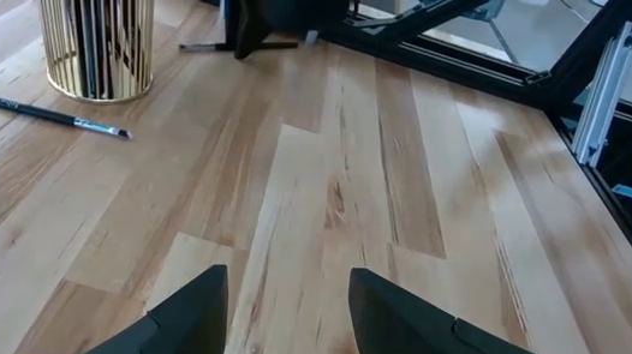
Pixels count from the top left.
required lateral move for the thin black-handled makeup brush at x=11, y=106	Left.
the thin black-handled makeup brush at x=11, y=106 up/down offset (gripper frame)	0.038 m up.
the thin black-handled makeup brush at x=11, y=106 forward separation from fingertips along the approach axis	0.179 m.
